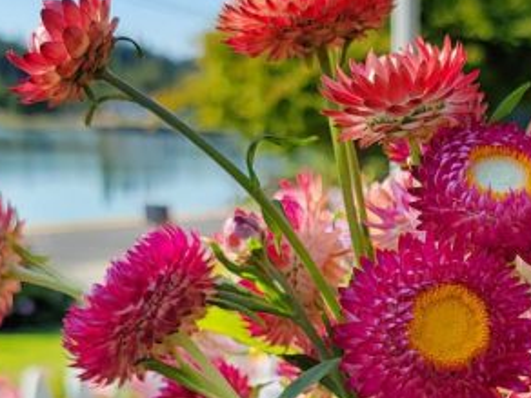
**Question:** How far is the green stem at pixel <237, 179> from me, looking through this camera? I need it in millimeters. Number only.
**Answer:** 455

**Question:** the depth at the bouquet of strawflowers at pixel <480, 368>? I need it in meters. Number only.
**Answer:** 0.419

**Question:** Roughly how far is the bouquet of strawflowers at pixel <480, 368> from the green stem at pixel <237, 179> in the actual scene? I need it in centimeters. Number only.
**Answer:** 9.7

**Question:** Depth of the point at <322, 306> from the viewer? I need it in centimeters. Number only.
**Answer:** 49.9

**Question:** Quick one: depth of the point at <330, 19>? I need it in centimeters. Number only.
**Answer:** 46.6

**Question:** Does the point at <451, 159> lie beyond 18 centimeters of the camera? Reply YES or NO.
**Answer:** YES.

